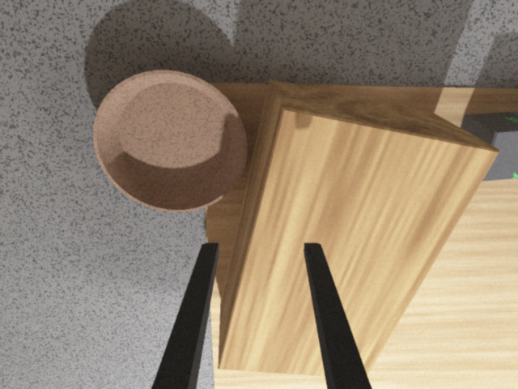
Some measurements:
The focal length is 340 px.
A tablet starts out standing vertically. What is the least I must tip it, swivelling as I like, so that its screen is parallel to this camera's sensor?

60°.

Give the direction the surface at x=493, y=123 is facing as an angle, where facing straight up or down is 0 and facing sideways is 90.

90°.

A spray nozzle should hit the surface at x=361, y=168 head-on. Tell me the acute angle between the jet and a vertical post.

0°.

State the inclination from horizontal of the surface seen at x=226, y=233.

0°.

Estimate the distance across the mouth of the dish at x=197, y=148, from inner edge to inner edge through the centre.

7 cm.

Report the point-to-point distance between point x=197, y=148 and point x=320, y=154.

7 cm.

